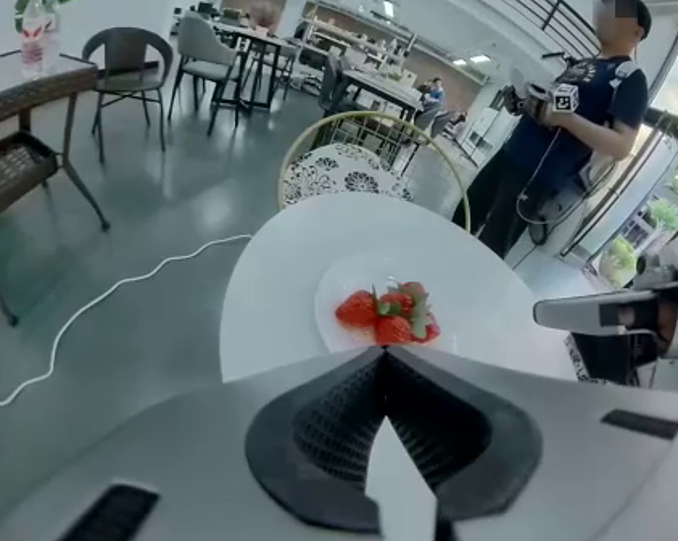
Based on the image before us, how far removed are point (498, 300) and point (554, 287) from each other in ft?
8.818

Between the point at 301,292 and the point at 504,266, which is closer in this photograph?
the point at 301,292

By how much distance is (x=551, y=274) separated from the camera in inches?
88.07

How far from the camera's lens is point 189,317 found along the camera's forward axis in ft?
2.629

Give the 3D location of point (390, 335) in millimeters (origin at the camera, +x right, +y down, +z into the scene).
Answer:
(42, 55, 201)

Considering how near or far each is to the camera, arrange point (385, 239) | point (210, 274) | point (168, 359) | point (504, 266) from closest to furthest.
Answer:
point (385, 239) < point (504, 266) < point (168, 359) < point (210, 274)

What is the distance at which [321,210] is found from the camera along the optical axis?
1.068ft

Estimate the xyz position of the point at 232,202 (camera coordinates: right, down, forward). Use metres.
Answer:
(-0.568, -0.344, 1.230)

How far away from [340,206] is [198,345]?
701mm

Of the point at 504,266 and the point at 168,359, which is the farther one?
the point at 168,359

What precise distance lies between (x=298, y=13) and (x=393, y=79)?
9.365 ft

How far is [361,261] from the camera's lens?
0.950 ft

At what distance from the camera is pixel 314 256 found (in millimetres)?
268

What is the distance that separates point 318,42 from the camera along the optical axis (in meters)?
3.188

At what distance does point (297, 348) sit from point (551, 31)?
5.547 meters

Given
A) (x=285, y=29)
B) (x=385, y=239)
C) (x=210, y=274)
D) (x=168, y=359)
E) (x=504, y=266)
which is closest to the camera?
(x=385, y=239)

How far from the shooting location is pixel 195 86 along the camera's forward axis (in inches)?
61.72

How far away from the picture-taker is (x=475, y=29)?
8.277 feet

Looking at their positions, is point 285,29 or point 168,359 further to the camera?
point 285,29

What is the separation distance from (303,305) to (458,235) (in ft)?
1.127

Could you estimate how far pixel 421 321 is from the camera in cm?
21.1

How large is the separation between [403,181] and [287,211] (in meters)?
0.526

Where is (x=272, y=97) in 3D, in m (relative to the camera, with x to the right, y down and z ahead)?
(-0.871, -2.038, 2.495)
